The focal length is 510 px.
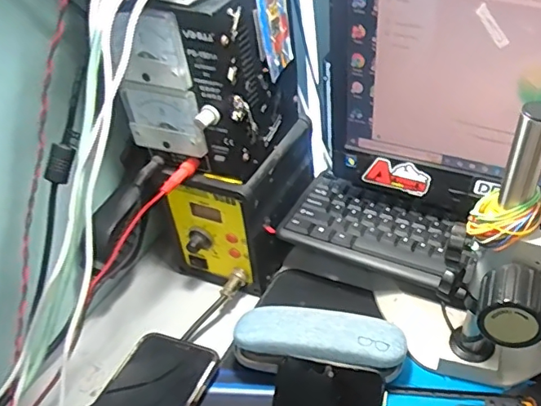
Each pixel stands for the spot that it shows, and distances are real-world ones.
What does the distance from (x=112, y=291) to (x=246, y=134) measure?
9.40 inches

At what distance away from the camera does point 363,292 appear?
551 mm

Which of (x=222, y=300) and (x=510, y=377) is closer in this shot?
(x=510, y=377)

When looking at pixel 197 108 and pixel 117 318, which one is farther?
pixel 117 318

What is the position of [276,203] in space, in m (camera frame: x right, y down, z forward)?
(0.011, 0.002, 0.551)

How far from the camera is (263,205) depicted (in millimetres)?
518

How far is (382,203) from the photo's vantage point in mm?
568

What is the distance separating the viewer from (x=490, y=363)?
423mm

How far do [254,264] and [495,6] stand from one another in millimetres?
322

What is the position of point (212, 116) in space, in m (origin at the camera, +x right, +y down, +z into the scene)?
(-0.041, -0.067, 0.457)

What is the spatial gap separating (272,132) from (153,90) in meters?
0.108

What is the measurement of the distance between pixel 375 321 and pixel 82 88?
295 millimetres

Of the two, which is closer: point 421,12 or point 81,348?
point 421,12

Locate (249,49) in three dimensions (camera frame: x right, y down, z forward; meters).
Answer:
(-0.010, -0.122, 0.457)

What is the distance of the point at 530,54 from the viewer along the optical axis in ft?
1.318

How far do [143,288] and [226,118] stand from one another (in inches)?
9.03

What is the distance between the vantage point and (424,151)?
495 mm

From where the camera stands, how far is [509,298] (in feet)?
1.017

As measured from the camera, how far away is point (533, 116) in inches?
11.82

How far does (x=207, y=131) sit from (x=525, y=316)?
30.3 cm

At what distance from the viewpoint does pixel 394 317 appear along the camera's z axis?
19.73 inches
